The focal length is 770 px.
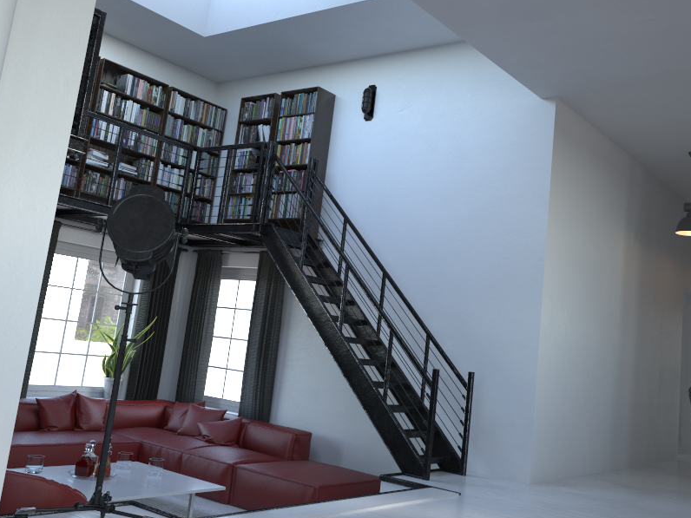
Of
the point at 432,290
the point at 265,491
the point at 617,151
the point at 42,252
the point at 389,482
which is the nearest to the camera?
the point at 42,252

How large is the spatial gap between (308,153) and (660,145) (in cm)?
366

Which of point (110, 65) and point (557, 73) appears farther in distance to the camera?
point (110, 65)

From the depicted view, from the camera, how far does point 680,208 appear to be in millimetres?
9745

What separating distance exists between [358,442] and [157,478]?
1.94m

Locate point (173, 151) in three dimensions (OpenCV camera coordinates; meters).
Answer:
(-1.98, -1.24, 8.87)

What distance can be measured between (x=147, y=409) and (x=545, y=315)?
447cm

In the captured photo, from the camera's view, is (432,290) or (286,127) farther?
(286,127)

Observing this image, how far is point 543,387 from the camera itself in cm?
655

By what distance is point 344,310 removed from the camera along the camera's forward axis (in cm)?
676

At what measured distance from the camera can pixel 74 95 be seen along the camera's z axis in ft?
10.1

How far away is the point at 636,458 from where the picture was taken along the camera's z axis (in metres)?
8.42

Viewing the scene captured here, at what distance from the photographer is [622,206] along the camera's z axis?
8067mm

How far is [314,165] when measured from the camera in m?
8.08

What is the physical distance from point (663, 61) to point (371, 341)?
3.45 meters

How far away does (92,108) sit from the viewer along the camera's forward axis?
8079 millimetres

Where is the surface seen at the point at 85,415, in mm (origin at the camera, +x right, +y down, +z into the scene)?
(-2514, 1504, 7704)

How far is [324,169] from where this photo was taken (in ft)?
27.1

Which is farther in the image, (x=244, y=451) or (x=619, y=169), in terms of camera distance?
(x=619, y=169)

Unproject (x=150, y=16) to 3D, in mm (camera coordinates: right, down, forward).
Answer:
(-1990, -2481, 7781)

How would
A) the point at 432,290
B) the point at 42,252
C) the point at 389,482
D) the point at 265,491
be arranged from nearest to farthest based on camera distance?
the point at 42,252 → the point at 389,482 → the point at 265,491 → the point at 432,290

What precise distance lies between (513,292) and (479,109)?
1797mm

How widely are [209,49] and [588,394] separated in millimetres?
5407
